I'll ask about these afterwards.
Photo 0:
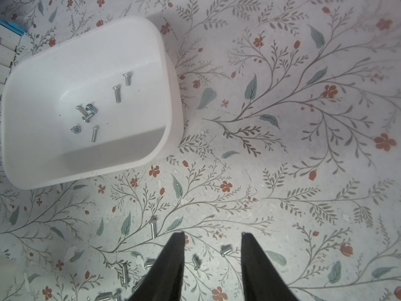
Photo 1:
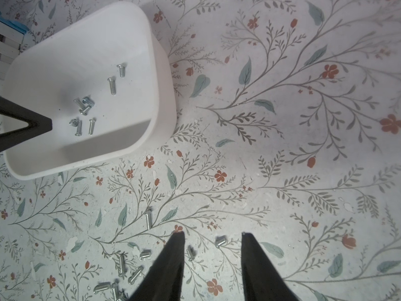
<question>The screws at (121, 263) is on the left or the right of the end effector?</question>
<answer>left</answer>
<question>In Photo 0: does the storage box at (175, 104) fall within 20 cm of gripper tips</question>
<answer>yes</answer>
